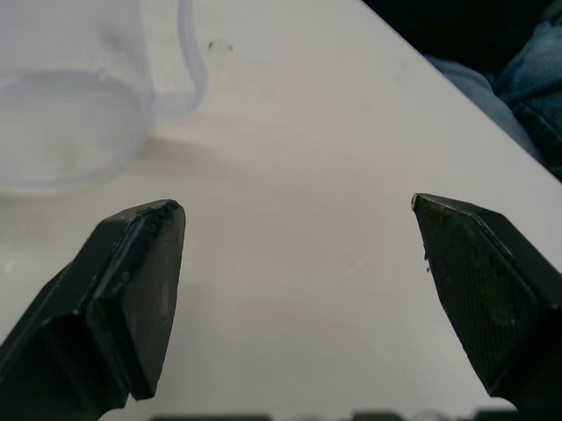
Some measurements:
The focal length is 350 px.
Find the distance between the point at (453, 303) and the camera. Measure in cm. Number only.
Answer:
7.9
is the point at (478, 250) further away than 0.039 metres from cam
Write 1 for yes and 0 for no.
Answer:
1
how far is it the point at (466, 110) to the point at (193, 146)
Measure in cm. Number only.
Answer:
21.7
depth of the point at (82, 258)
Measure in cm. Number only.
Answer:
6.2
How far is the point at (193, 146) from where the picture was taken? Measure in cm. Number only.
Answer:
18.5
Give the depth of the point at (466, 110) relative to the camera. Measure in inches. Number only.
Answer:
10.6
